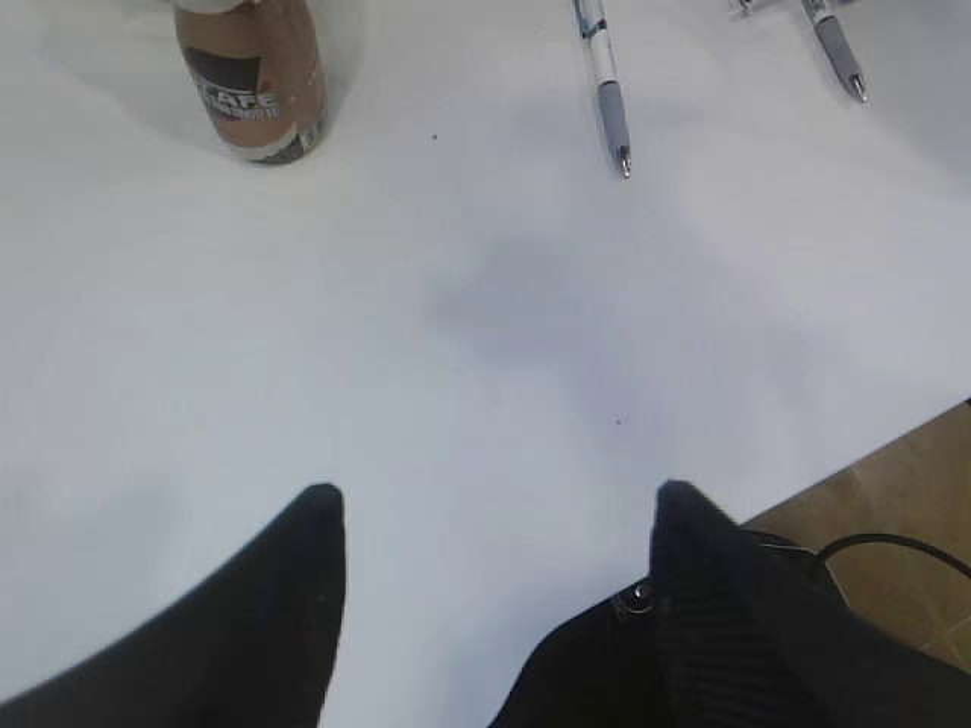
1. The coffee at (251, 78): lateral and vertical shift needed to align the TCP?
The move is 10.2 centimeters left and 6.2 centimeters up.
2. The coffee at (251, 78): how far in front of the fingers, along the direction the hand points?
Looks like 23.1 centimeters.
